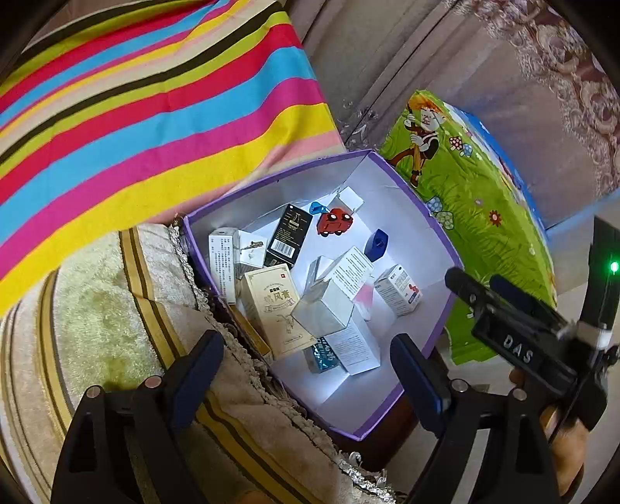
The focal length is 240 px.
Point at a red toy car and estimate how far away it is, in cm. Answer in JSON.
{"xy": [334, 221], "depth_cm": 34.4}
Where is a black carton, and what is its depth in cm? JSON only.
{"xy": [289, 234], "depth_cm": 29.3}
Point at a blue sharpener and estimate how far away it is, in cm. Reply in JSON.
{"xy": [376, 249], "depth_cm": 36.3}
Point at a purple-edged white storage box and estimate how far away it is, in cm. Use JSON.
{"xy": [438, 232], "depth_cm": 32.3}
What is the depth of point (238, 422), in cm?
8.2
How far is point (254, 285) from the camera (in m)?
0.24
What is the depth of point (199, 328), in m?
0.11
